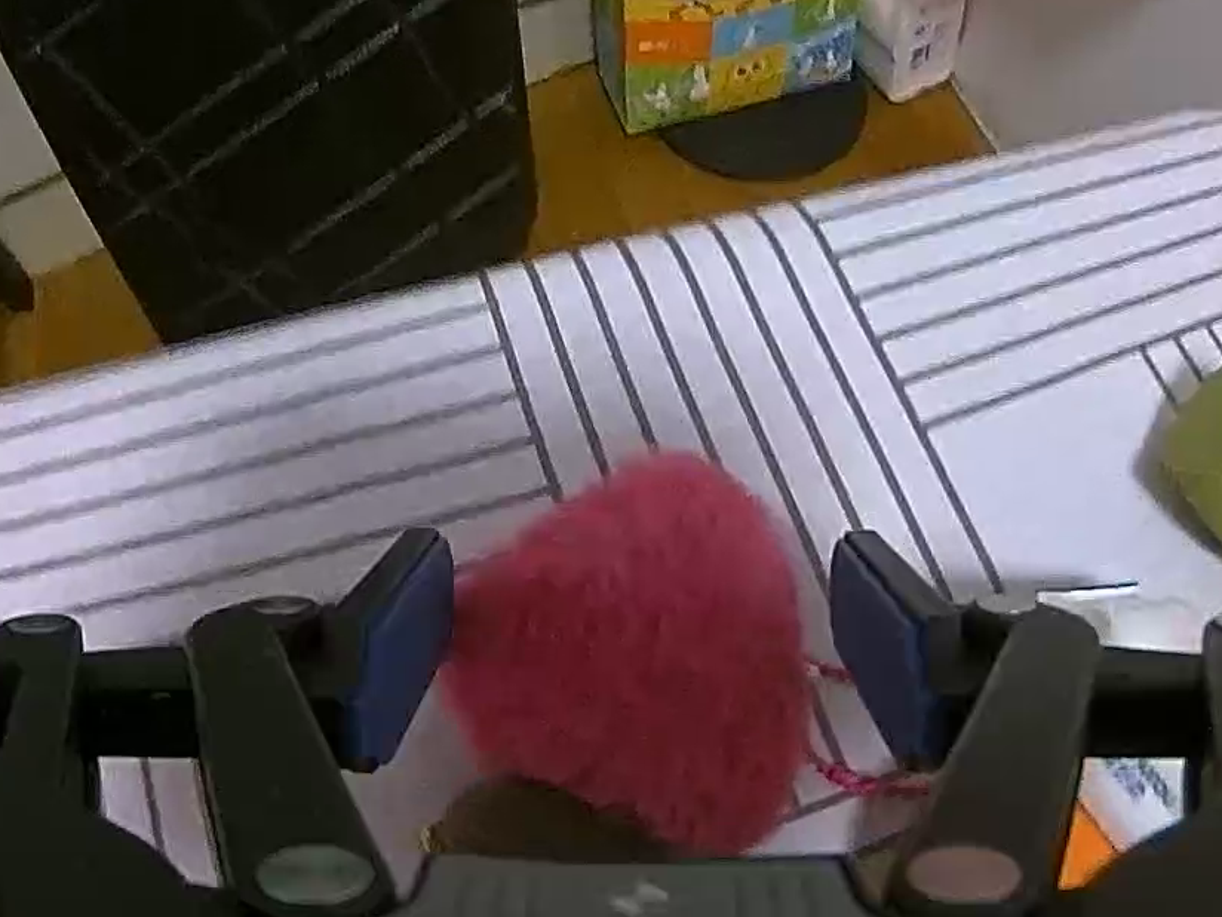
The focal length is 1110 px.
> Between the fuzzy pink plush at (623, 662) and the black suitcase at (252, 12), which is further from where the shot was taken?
the black suitcase
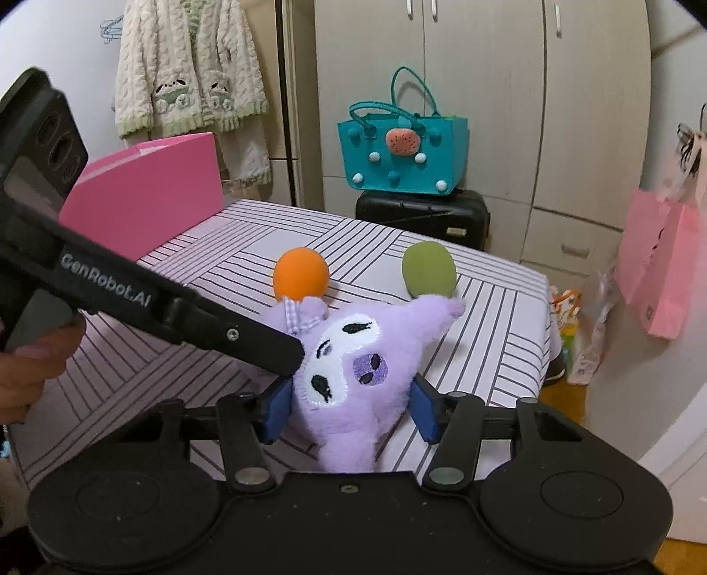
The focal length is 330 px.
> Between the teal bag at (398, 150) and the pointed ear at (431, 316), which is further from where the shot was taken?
the teal bag
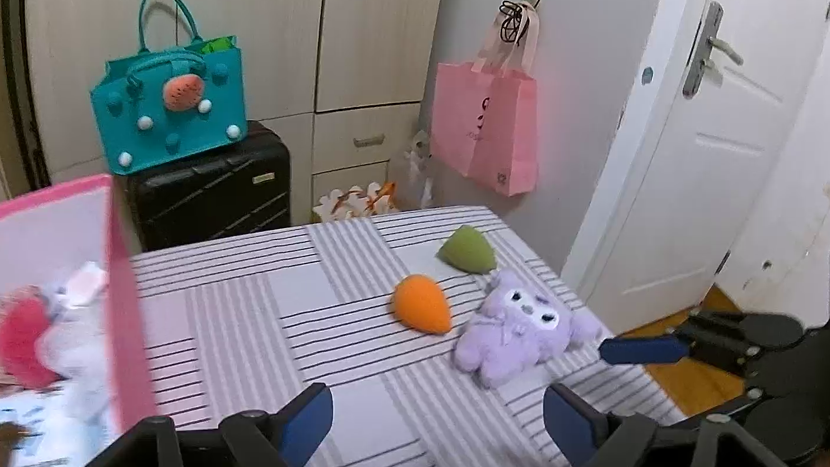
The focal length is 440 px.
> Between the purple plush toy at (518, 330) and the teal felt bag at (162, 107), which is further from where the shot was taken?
the teal felt bag
